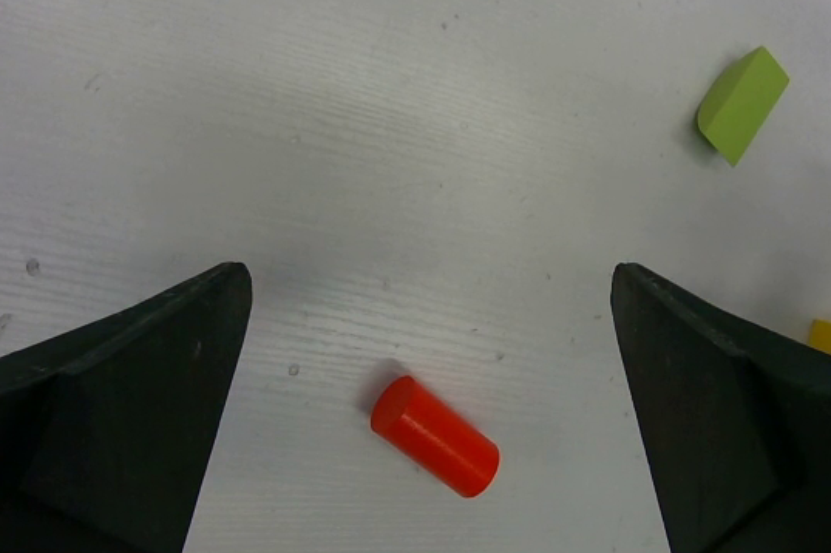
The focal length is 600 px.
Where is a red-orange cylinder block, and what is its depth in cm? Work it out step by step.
Location: (411, 417)
Edges: (381, 395), (492, 478)
Size in pixels = √((492 − 381)² + (478 − 395)²) = 139 px
Physical size ≈ 5.4 cm
Depth = focal length × physical size ÷ size in pixels = 600 × 5.4 ÷ 139 = 23.3 cm
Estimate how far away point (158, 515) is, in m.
0.105
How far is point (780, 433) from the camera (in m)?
0.074
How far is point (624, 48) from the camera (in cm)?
26.4
